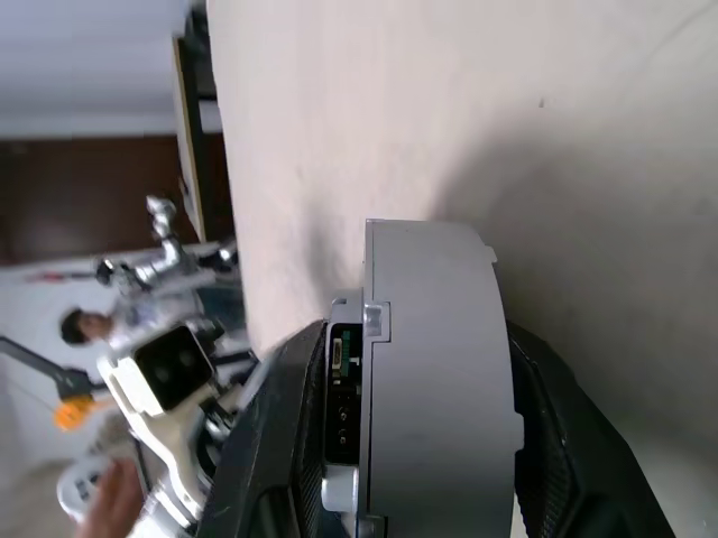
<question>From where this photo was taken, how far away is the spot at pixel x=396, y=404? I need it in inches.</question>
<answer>2.7 inches</answer>
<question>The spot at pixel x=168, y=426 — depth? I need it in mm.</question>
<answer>223 millimeters</answer>
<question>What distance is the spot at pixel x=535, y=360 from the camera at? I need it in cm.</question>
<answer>7.5 centimeters</answer>
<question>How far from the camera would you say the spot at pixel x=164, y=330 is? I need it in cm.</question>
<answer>24.8 centimeters</answer>
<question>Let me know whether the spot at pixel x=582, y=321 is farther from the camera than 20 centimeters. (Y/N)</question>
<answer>N</answer>
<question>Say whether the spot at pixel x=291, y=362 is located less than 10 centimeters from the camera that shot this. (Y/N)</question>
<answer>Y</answer>
